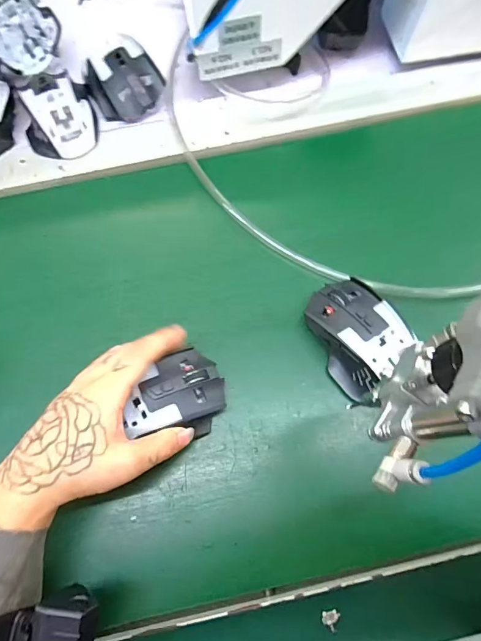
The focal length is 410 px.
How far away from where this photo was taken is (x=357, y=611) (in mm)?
284

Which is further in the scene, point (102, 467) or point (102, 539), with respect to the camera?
point (102, 539)

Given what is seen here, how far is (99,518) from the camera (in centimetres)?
30.5

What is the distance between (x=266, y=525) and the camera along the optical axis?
1.054 ft

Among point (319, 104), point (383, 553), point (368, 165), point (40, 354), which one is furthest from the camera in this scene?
point (368, 165)

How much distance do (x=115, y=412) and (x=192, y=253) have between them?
0.209 metres

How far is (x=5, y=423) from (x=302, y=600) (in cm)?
27.9

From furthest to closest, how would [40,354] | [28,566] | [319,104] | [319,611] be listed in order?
[319,104] → [40,354] → [319,611] → [28,566]

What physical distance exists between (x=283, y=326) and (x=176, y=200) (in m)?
0.174

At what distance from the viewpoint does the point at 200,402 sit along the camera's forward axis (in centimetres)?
32.3

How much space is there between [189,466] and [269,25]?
410 millimetres

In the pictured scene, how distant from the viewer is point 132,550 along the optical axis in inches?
11.62

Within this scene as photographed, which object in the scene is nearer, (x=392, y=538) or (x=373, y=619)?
(x=373, y=619)

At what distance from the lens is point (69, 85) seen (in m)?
0.427

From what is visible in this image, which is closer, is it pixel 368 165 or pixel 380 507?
pixel 380 507

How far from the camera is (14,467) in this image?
244mm

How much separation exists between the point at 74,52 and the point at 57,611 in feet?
1.896

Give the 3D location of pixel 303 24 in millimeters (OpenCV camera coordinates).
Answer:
(57, -276, 421)

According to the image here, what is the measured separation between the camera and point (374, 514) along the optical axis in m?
0.331

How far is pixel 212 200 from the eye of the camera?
420 mm

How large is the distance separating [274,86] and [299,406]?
1.174 ft

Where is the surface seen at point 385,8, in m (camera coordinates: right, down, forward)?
(0.155, -0.336, 0.496)

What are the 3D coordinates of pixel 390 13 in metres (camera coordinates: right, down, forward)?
(0.158, -0.327, 0.490)
